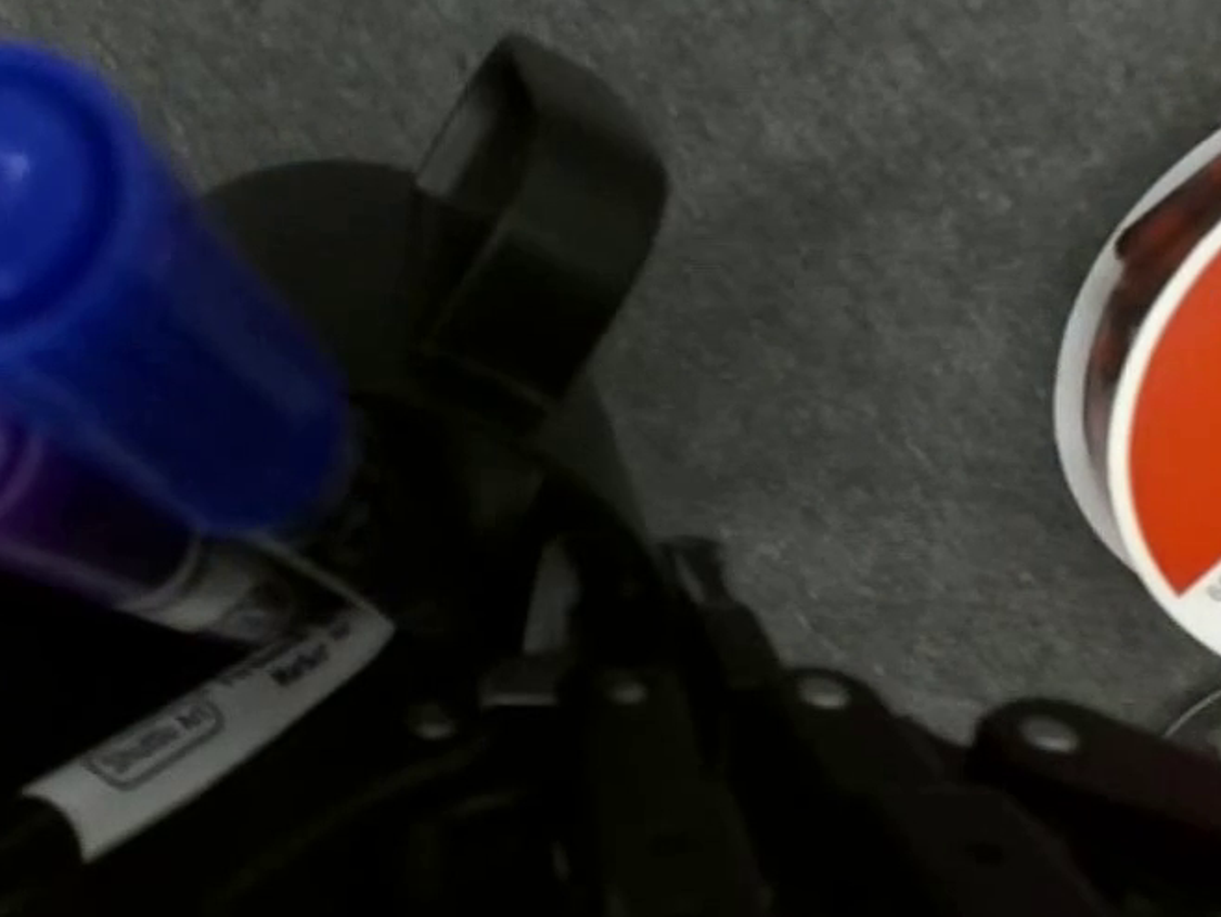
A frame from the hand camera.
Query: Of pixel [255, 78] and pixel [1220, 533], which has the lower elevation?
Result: It's pixel [255, 78].
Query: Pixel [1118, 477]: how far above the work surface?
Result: Its height is 2.4 cm.
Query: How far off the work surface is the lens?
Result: The camera is at 23.2 cm.
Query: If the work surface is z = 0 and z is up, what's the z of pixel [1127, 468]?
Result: Its height is 2.4 cm.
